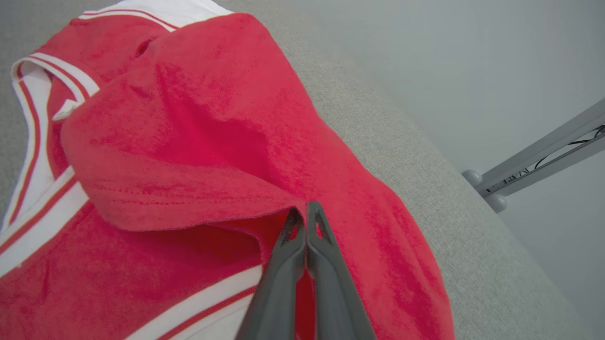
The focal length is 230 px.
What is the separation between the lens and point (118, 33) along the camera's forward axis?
0.607ft

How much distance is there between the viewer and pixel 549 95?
1.142ft

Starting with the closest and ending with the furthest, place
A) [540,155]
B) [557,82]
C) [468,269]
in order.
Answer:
[468,269]
[557,82]
[540,155]

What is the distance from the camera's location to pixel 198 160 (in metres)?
0.147

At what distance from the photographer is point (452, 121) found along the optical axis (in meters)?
0.467

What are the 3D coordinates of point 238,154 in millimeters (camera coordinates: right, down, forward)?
(-41, -10, 153)

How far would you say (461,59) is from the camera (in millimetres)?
415

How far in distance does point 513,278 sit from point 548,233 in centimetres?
30.3

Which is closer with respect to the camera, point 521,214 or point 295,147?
point 295,147

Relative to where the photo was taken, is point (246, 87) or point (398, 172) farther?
point (398, 172)

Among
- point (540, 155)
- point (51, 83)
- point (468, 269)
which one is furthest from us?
point (540, 155)

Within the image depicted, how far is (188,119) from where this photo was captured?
152 millimetres

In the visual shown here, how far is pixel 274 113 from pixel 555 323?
1.206ft

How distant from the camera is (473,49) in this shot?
39.5cm

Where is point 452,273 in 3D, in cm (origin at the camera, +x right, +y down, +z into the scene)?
(13.8, 9.4, 20.9)

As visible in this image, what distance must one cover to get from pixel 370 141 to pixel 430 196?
0.085 meters

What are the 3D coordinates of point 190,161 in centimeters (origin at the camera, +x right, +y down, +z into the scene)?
(-6.9, -0.6, 14.5)

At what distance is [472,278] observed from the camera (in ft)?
0.715

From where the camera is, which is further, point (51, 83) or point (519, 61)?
point (519, 61)

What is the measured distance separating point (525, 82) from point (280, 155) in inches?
17.86

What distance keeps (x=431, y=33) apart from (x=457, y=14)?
0.160ft

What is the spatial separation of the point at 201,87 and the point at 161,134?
0.139 ft

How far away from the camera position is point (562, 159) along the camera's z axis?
1.198ft
